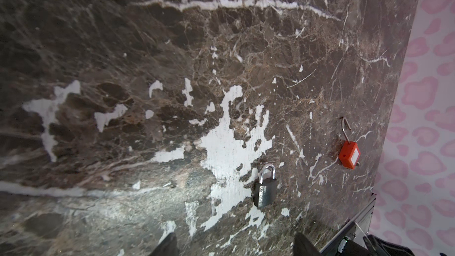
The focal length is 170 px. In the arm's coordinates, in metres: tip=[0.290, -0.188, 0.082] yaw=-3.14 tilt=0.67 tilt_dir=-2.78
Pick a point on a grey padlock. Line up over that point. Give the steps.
Grey padlock: pixel (264, 189)
Going straight down, the gripper lands at: (182, 189)
Gap right in the picture ≈ 0.096 m
Gap up in the picture ≈ -0.025 m
Picture right, in the arm's axes = (cos(yaw), sin(yaw)) = (cos(-3.14), sin(-3.14)) = (-1.000, -0.002)
Picture up, in the arm's axes = (-sin(yaw), cos(yaw)) = (0.002, -1.000)
Move = gap right × picture right + gap up × picture up = 0.096 × (-1.000, -0.002) + (-0.025) × (0.002, -1.000) = (-0.096, 0.025) m
Goal = tip + move = (0.290, -0.188) + (-0.096, 0.025) = (0.194, -0.163) m
Distance to move = √((-0.096)² + 0.025²) = 0.099 m
Lined up before moving (within 0.02 m)? 0.099 ≥ 0.02, so no
